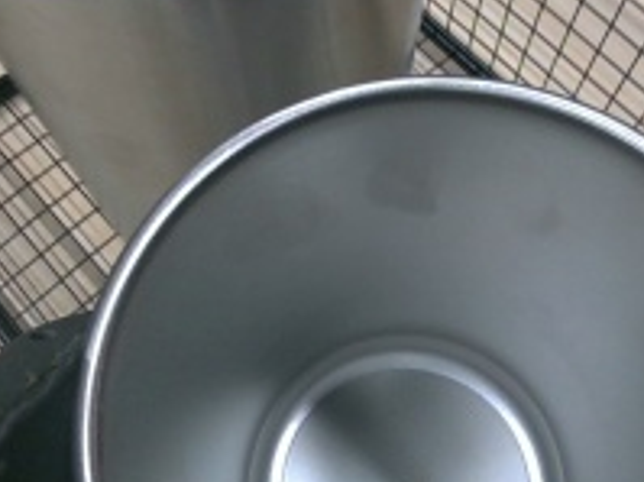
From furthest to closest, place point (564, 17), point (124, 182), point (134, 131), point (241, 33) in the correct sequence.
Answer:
point (564, 17)
point (124, 182)
point (134, 131)
point (241, 33)

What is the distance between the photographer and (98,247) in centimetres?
26.8

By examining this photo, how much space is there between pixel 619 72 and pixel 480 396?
8.96 inches

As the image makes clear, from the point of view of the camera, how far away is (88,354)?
7.9 centimetres

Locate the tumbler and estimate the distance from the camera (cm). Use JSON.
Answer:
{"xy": [179, 53], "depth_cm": 10.5}

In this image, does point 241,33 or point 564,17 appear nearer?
point 241,33

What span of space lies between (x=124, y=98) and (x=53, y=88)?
14 mm

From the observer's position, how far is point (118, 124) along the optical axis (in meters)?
0.124

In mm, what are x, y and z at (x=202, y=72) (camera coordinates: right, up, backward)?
(-18, 25, -109)

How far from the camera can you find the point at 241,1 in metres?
0.097

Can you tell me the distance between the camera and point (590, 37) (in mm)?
305

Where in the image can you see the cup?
(451, 428)

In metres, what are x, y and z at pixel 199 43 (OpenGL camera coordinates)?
(-0.017, 0.028, -0.103)

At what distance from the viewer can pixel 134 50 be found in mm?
104

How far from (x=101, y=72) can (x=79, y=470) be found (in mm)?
61

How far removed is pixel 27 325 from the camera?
10.07 inches

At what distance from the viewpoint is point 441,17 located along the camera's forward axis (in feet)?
1.021

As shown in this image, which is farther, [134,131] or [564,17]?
[564,17]

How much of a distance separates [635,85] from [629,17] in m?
0.039
